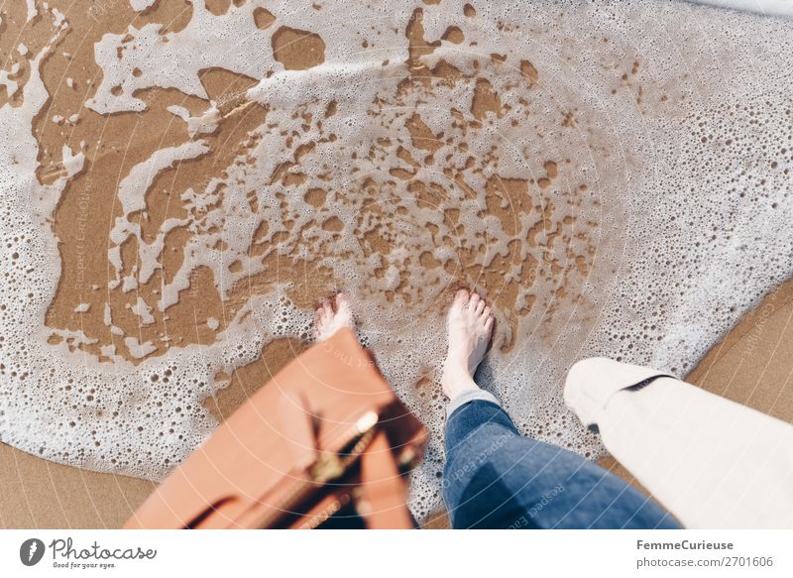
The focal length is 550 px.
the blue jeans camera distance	71 centimetres
